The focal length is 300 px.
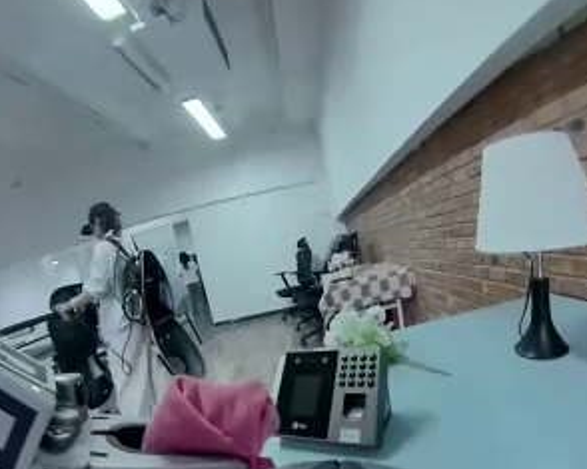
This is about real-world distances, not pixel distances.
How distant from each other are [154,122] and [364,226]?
3292 millimetres

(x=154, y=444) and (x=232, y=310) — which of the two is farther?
(x=232, y=310)

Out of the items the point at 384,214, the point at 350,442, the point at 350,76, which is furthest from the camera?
the point at 384,214

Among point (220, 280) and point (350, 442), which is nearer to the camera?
point (350, 442)

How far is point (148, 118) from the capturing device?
13.457 feet

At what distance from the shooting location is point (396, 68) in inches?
49.54

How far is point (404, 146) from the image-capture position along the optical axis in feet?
4.663

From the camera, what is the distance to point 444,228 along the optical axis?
4.418ft

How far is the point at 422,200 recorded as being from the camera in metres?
1.577

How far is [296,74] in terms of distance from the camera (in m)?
3.512

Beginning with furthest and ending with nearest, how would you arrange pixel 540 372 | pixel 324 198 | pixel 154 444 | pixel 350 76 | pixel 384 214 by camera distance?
pixel 324 198
pixel 384 214
pixel 350 76
pixel 540 372
pixel 154 444

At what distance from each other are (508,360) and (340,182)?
10.328ft

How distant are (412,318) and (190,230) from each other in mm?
3873

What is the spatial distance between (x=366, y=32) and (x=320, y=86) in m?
2.050

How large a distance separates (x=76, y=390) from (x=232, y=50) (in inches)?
138.36

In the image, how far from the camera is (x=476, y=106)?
94.4 centimetres

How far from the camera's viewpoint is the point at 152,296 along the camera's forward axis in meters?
1.761

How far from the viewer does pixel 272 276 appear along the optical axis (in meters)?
4.753

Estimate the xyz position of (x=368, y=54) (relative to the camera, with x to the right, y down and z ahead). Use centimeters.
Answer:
(38.0, -101.9, 159.4)

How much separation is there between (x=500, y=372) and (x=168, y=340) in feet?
5.993

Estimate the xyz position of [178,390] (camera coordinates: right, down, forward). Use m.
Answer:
(-0.080, 0.099, 0.179)

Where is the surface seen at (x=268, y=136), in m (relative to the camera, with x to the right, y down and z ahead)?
(-0.408, -1.552, 4.866)

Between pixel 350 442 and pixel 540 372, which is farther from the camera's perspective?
pixel 540 372
